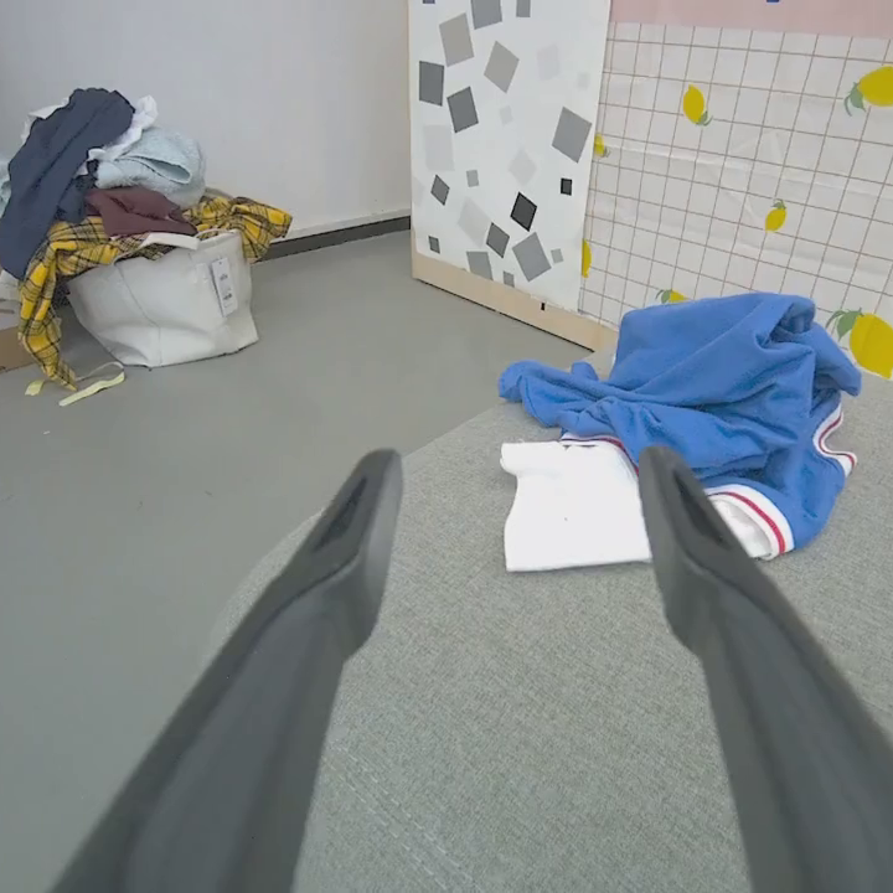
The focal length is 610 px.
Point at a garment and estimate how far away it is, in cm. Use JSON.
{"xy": [88, 122], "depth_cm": 108.4}
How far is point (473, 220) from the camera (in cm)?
144.5
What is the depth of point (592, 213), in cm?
121.6
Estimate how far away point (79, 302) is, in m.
1.21
